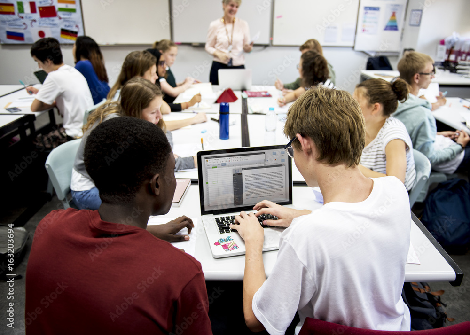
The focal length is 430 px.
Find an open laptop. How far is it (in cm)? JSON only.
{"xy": [240, 192], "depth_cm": 160.3}
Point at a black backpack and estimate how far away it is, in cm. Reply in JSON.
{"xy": [424, 306], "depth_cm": 162.4}
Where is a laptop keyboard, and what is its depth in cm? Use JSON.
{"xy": [231, 220], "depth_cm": 154.6}
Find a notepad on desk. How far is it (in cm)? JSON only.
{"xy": [257, 94], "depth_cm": 344.2}
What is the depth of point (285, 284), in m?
1.077
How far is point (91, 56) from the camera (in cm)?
331.3
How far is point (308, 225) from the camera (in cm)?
105.6
